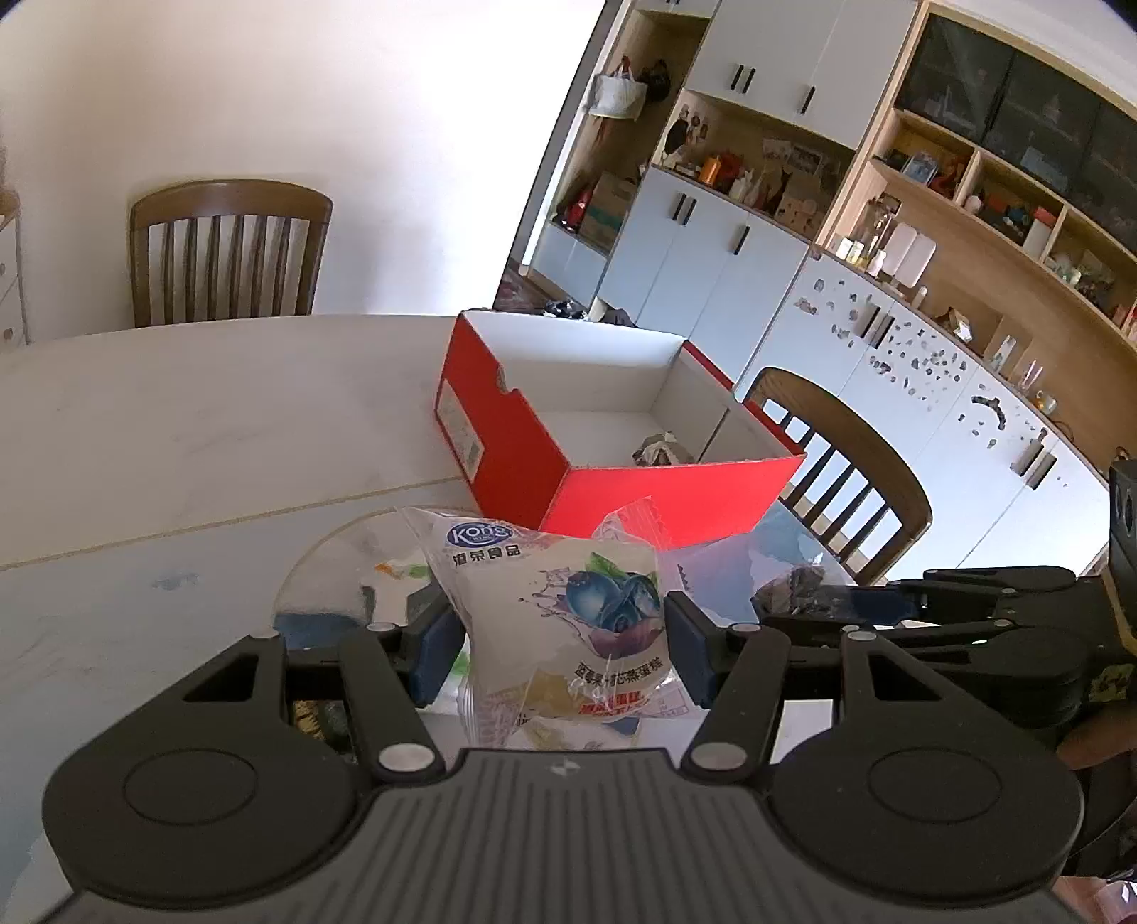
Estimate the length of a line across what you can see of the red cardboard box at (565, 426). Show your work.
True size ≈ 33.5 cm
Endpoints: (435, 410), (803, 457)
Size in pixels = √((803 - 435)² + (457 - 410)²) = 371 px
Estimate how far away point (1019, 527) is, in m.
1.38
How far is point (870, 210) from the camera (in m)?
1.78
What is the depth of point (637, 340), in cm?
54.6
